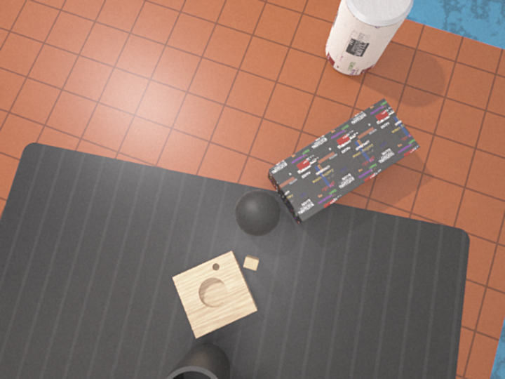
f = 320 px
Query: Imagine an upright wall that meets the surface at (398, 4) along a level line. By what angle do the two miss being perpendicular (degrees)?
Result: 0
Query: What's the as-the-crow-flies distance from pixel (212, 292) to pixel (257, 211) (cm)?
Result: 12.1
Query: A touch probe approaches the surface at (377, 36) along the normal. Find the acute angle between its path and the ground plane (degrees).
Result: 0
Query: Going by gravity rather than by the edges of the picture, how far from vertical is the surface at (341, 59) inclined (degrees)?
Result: 0
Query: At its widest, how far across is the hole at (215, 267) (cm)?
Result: 0.9
